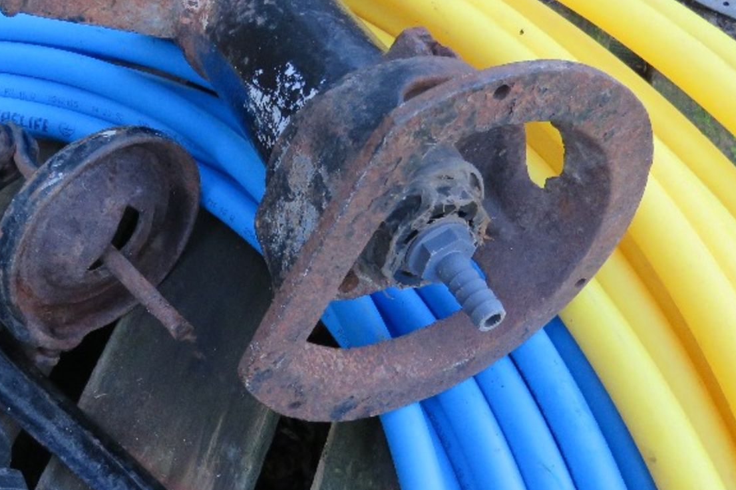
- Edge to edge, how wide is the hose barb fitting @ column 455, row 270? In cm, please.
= 2.0
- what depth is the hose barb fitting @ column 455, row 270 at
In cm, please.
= 42.8
